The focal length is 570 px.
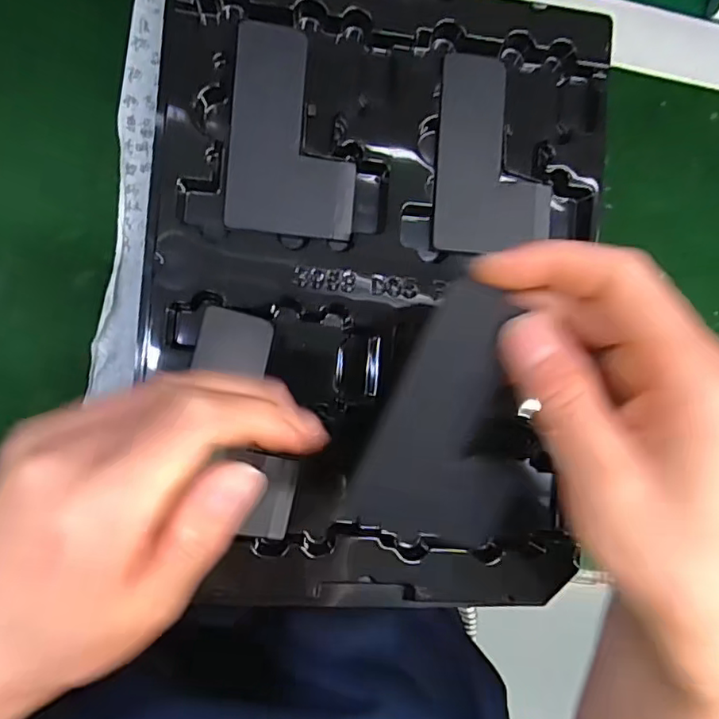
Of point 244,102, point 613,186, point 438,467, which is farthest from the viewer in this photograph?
point 613,186

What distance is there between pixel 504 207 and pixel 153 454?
0.202 m

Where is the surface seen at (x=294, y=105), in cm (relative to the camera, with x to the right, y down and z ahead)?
(-3.0, -11.9, 26.8)

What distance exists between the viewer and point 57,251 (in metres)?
0.292

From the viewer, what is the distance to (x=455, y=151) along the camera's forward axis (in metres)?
0.278

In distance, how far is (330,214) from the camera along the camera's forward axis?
269 millimetres

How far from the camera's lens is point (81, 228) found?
0.965 feet

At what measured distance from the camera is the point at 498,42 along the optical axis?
0.278m

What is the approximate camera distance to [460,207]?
10.97 inches

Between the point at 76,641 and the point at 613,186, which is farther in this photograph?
the point at 613,186

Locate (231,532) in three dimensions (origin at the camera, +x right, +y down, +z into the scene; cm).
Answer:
(-4.0, 5.4, 18.0)

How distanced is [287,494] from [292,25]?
219 mm

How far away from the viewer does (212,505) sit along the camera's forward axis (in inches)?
6.84

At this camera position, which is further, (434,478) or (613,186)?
(613,186)

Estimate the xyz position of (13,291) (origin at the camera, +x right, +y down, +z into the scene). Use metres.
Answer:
(-0.173, -0.034, 0.287)

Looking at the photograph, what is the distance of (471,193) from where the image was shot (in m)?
0.280

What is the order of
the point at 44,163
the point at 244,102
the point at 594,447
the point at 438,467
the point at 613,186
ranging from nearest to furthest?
1. the point at 594,447
2. the point at 438,467
3. the point at 244,102
4. the point at 44,163
5. the point at 613,186

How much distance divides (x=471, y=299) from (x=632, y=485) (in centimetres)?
7.5

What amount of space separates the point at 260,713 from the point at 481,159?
25.6 cm

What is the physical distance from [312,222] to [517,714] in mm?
447

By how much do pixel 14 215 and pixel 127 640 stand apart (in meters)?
0.218

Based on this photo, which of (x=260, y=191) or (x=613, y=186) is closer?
(x=260, y=191)

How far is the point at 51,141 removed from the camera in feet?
0.972
